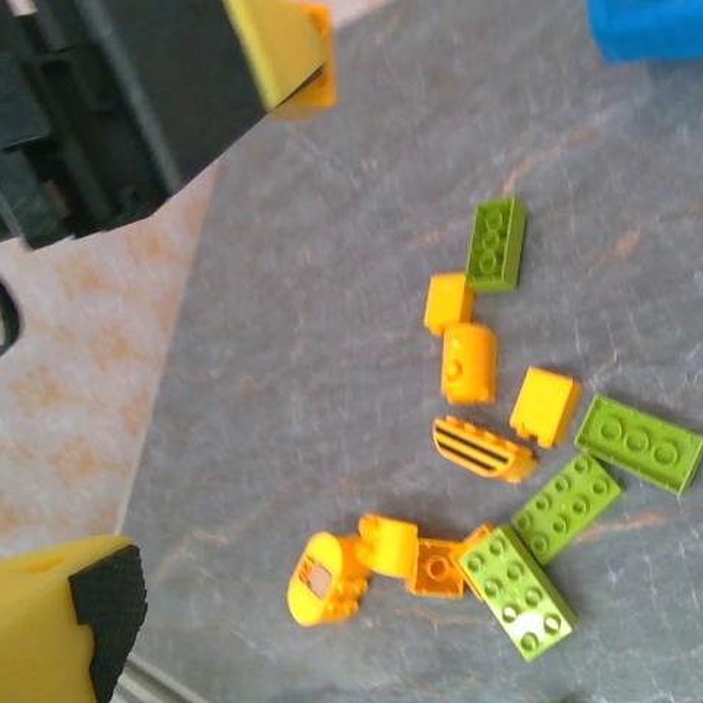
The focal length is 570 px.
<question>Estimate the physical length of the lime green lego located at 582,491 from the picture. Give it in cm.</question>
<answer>6.4 cm</answer>
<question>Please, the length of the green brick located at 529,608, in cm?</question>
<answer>6.2 cm</answer>
